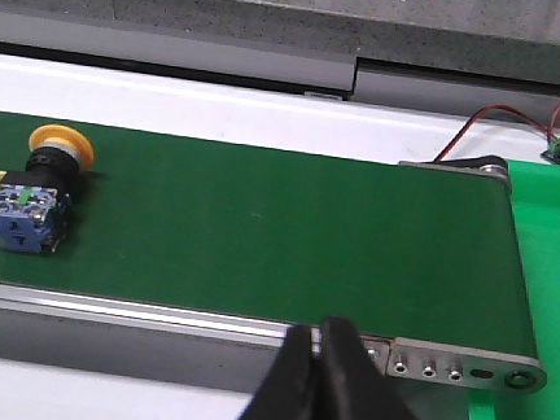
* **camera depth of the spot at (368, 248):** 37.8 centimeters
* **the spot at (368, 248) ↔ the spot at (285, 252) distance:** 5.0 centimeters
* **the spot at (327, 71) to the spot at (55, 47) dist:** 25.3 centimeters
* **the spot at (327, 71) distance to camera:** 56.9 centimeters
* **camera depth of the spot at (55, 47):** 60.3 centimeters
